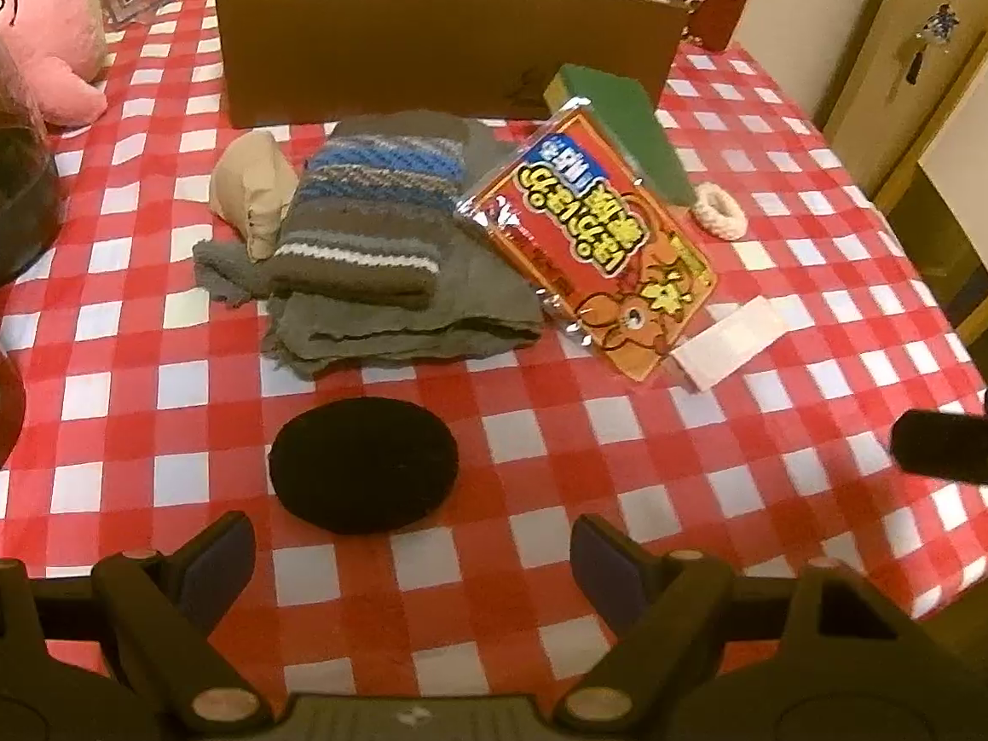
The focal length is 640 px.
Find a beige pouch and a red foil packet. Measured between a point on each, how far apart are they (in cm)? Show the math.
Beige pouch: pixel (254, 182), depth ≈ 35.0 cm
Red foil packet: pixel (609, 258), depth ≈ 34.4 cm
Offset across the image ≈ 20.8 cm
Depth offset = 35.0 - 34.4 = 0.6 cm
Distance = sqrt(offset across the image^2 + depth offset^2) = sqrt(20.8^2 + 0.6^2) = 20.8 cm
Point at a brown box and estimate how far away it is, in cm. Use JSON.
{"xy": [349, 4], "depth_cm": 37.4}
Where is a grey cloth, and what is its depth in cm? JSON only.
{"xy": [482, 313], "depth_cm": 32.3}
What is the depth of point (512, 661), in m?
0.25
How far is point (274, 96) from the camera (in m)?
0.43
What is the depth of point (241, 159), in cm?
36.5
